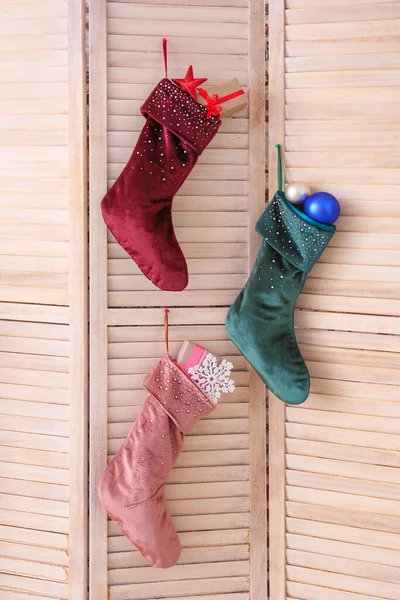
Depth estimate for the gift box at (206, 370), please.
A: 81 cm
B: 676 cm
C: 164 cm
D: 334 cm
C
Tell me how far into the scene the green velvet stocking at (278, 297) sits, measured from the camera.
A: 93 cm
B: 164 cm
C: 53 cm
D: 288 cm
B
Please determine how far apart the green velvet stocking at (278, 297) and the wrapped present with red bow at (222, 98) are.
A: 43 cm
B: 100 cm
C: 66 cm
A
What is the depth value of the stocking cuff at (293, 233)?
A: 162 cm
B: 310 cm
A
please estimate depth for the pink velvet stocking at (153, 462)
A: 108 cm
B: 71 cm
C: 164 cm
C
